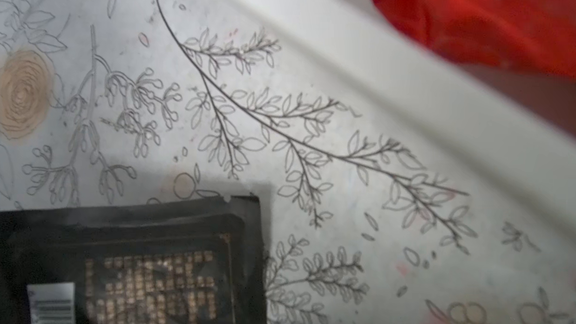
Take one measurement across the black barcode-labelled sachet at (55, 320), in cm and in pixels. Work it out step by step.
True size ≈ 1.4 cm
Opposite edges: (30, 322), (74, 319)
Size in pixels = sqrt((74 - 30)^2 + (322 - 319)^2) = 44 px
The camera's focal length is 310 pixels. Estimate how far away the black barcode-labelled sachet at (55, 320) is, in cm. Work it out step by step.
Distance = focal length * true size / size in pixels = 310 * 1.4 / 44 = 9.9 cm
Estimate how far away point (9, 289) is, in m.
0.100
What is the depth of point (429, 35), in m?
0.062
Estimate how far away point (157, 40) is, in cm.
12.4
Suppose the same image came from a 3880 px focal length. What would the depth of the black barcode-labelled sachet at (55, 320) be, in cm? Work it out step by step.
Distance = focal length * true size / size in pixels = 3880 * 1.4 / 44 = 123.5 cm
